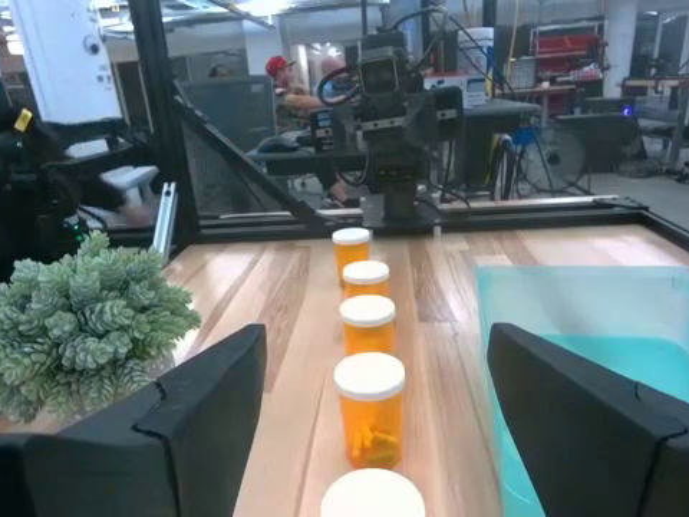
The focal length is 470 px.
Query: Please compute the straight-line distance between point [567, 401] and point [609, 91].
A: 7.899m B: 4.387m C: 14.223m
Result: B
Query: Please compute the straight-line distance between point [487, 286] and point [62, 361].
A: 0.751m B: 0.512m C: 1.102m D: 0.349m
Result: D
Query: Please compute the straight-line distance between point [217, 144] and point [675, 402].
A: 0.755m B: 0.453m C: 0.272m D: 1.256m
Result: A
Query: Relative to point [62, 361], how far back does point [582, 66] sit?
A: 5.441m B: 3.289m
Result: B
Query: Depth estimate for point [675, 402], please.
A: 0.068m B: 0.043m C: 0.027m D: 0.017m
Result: A
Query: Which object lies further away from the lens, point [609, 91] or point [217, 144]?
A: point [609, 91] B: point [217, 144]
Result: A
